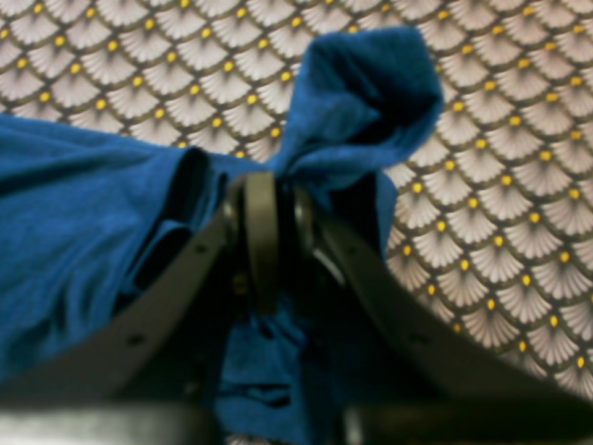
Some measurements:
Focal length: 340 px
What depth would a depth sensor at the camera report for pixel (x=585, y=111)?
A. 23.0 cm B. 37.8 cm
Answer: A. 23.0 cm
For this image, determine the depth of pixel (x=445, y=23).
A. 22.9 cm B. 89.6 cm C. 45.3 cm D. 11.6 cm
Answer: A. 22.9 cm
How far is pixel (x=403, y=192) located from pixel (x=427, y=376)?
A. 9.5 cm B. 17.7 cm C. 60.9 cm D. 32.8 cm
Answer: B. 17.7 cm
Quick one: depth of pixel (x=427, y=376)?
A. 9.1 cm B. 2.8 cm C. 16.3 cm D. 5.1 cm
Answer: D. 5.1 cm
What is the distance between pixel (x=571, y=197) and pixel (x=482, y=102), measured point to point?
A. 3.9 cm B. 1.8 cm C. 17.5 cm D. 8.2 cm
Answer: D. 8.2 cm
what is distance of pixel (x=403, y=192) to the camera
A. 10.5 cm B. 21.6 cm C. 5.1 cm
Answer: B. 21.6 cm
